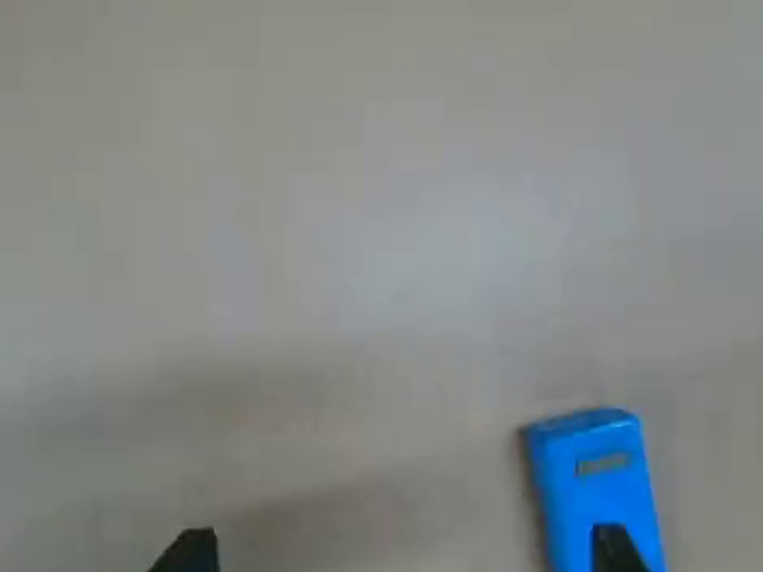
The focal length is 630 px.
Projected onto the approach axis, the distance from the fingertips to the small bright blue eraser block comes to 154 mm.
